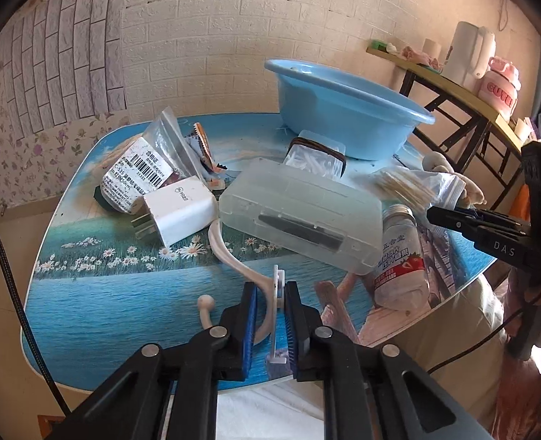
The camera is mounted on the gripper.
| camera range to pixel (307, 232) (inches) | 5.3 |
| pixel (296, 251)–pixel (307, 232) distance (inches) | 0.8 |
| pixel (367, 235) to pixel (110, 223) dist (inches) | 7.6 |
| pixel (367, 235) or pixel (231, 130) in front | pixel (367, 235) |
| viewer distance to pixel (304, 350) (inches) | 2.7 |
| nearest pick (pixel (216, 320), pixel (296, 251)) | pixel (216, 320) |
| pixel (231, 130) → pixel (216, 320) length (inches) | 9.7 |
